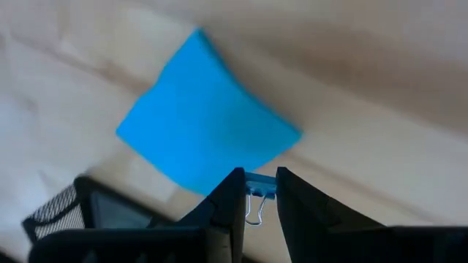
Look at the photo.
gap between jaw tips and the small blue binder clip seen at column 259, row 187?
0.01 m away.

